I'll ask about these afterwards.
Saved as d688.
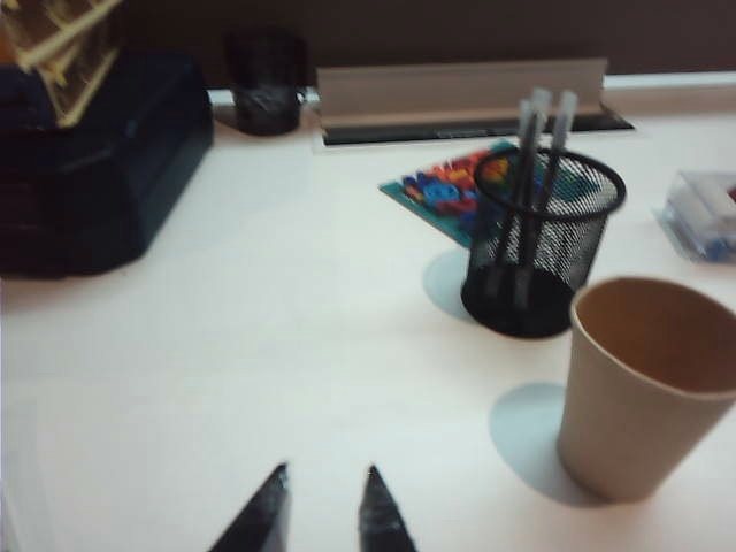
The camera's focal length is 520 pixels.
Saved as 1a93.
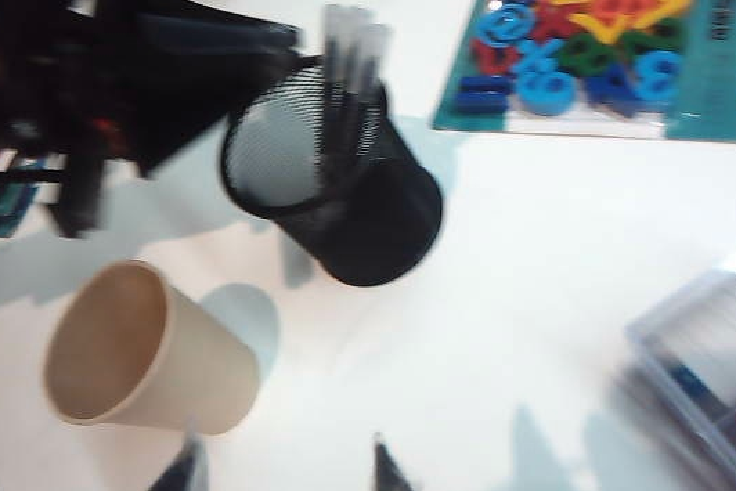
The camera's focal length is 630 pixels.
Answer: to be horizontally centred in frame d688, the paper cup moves left.
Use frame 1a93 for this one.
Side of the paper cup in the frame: left.
